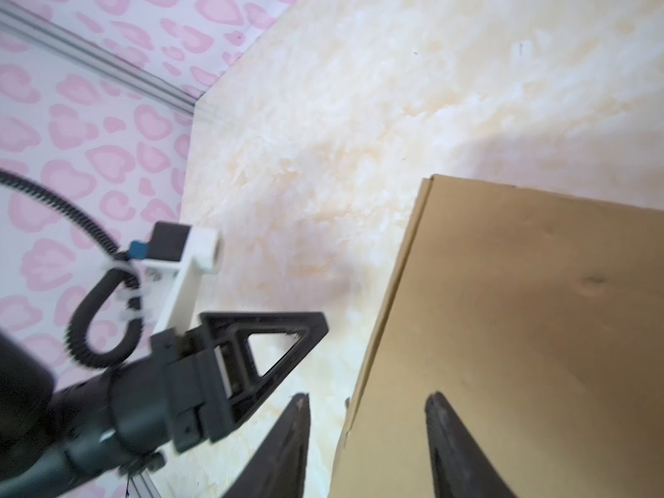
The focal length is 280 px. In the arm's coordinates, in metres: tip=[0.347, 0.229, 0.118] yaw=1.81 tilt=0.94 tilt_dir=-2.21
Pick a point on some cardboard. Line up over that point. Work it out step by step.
Cardboard: pixel (579, 315)
Going straight down, the gripper lands at: (438, 378)
Error right in the image ≈ 0.059 m
Error up in the image ≈ 0.029 m
Image right, in the arm's axes = (cos(yaw), sin(yaw)) = (cos(1.81), sin(1.81)) = (-0.237, 0.972)
Image up, in the arm's axes = (-sin(yaw), cos(yaw)) = (-0.972, -0.237)
Move = error right * image right + error up * image up = 0.059 * (-0.237, 0.972) + 0.029 * (-0.972, -0.237) = (-0.042, 0.050) m
Goal = tip + move = (0.347, 0.229) + (-0.042, 0.050) = (0.305, 0.279) m
Distance to move = sqrt((-0.042)^2 + 0.050^2) = 0.065 m
Lined up already (within 0.02 m)? 0.065 >= 0.02, so no
